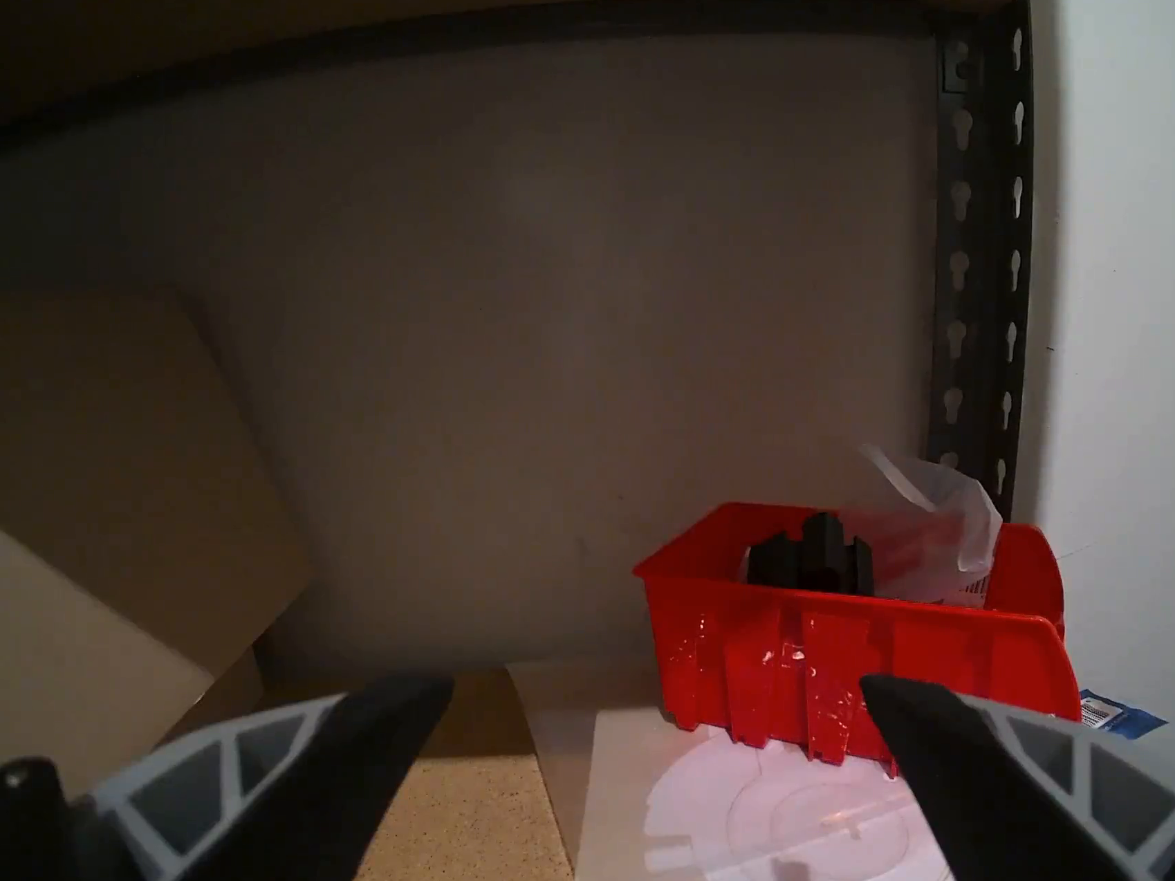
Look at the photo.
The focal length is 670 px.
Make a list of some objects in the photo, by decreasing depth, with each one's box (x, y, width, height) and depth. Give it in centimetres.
- blue packet: [1080, 689, 87, 50], 26.1 cm
- clear plastic bag: [838, 445, 164, 161], 25.8 cm
- black plastic part: [746, 533, 53, 56], 25.6 cm
- red plastic bin: [634, 503, 446, 272], 25.2 cm
- black plastic part: [845, 537, 29, 60], 24.4 cm
- black plastic part: [798, 512, 49, 81], 23.7 cm

